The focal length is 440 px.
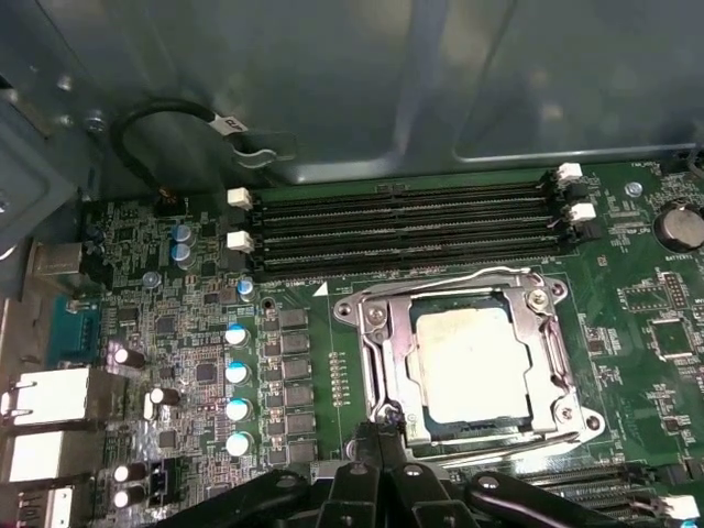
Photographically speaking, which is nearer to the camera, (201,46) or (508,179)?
(201,46)

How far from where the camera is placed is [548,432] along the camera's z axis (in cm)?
16.9

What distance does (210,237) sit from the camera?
0.198 metres

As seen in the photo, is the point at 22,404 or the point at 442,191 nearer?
the point at 22,404

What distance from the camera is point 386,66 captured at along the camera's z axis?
15.0 cm

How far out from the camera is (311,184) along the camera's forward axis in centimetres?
21.1

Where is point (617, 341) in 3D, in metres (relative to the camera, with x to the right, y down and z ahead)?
(0.116, 0.031, 0.187)

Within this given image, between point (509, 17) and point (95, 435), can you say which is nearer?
point (509, 17)

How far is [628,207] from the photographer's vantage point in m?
0.210

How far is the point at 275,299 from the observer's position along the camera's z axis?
0.190 m

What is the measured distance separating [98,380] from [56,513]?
0.147 ft

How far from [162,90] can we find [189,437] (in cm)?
12.9

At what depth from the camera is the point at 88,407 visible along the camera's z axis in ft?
0.484

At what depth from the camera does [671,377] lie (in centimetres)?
18.2

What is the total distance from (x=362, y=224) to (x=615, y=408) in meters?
0.131

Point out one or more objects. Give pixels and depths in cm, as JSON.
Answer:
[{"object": "pale silver-white square cpu", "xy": [474, 363], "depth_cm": 17.4}]

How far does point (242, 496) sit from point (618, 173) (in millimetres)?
222

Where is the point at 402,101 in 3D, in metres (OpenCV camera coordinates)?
(0.020, -0.065, 0.167)
